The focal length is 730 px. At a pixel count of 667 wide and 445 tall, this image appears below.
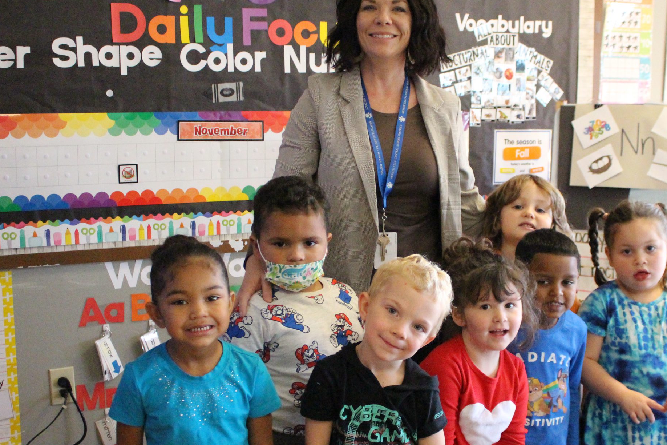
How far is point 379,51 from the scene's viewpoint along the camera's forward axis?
1.76m

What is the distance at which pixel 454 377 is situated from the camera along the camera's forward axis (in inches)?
57.6

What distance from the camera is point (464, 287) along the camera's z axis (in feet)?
5.01

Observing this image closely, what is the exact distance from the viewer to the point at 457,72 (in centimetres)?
315

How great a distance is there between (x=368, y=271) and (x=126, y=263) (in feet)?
4.33

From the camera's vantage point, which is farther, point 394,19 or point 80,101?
point 80,101

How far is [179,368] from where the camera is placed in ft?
4.50

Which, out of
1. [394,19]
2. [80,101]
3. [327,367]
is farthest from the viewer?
[80,101]

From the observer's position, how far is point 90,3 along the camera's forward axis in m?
2.62

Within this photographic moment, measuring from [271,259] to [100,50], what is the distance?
1.49 meters

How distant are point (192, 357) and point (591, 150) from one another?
1942 millimetres

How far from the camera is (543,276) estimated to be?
1.67m

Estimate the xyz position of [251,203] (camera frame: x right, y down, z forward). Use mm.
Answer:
(-319, -74, 2921)

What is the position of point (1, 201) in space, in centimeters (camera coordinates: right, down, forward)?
(-114, -7, 263)

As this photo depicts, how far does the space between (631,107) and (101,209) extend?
2.00 metres

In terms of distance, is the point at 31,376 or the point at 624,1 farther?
the point at 624,1

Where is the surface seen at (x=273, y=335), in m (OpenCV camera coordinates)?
(-0.12, 0.23, 1.47)

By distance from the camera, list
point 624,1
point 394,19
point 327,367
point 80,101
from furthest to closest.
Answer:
point 624,1 > point 80,101 > point 394,19 > point 327,367

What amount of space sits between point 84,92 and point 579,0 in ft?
7.14

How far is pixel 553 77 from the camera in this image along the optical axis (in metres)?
3.31

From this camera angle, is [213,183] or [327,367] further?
[213,183]

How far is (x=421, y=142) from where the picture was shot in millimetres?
1816

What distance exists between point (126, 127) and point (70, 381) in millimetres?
955
